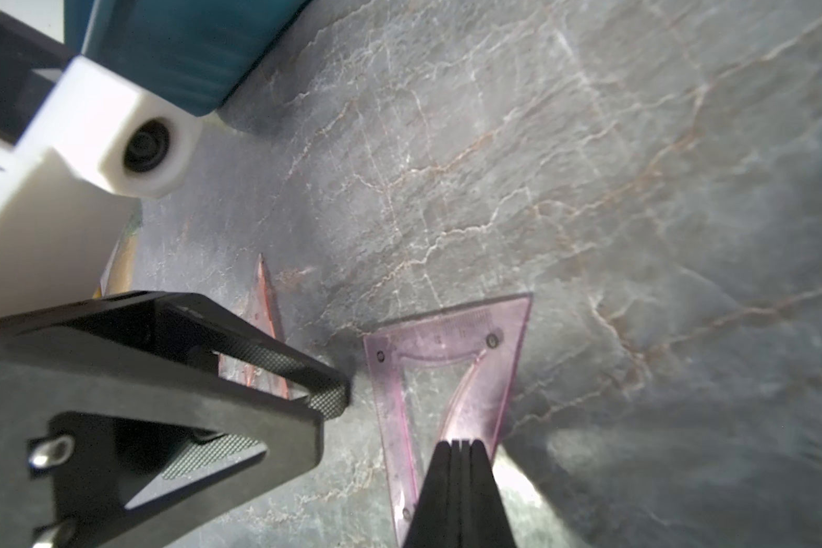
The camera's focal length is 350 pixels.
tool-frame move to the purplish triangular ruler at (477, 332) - Right: 7 mm / up: 22 mm / forward: 26 mm.
